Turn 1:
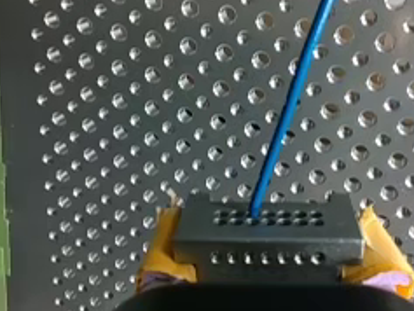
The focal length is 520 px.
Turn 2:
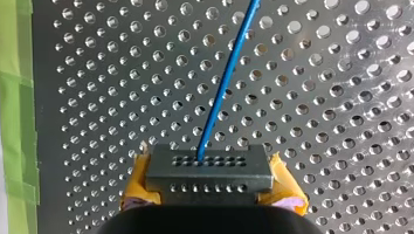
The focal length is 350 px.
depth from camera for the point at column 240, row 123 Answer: around 0.293 metres
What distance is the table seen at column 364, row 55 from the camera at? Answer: around 0.249 metres
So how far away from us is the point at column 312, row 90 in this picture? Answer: around 0.267 metres
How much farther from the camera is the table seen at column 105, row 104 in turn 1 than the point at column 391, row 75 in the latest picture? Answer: 0.067 metres
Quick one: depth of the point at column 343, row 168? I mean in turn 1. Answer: around 0.284 metres
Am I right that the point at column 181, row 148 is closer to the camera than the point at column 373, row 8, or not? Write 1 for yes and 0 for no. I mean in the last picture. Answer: 0
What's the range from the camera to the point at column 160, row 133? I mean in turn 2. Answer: around 0.316 metres
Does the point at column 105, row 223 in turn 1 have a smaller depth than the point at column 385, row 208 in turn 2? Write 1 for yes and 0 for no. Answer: 0
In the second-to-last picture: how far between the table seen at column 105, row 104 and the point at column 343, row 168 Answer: around 0.143 metres
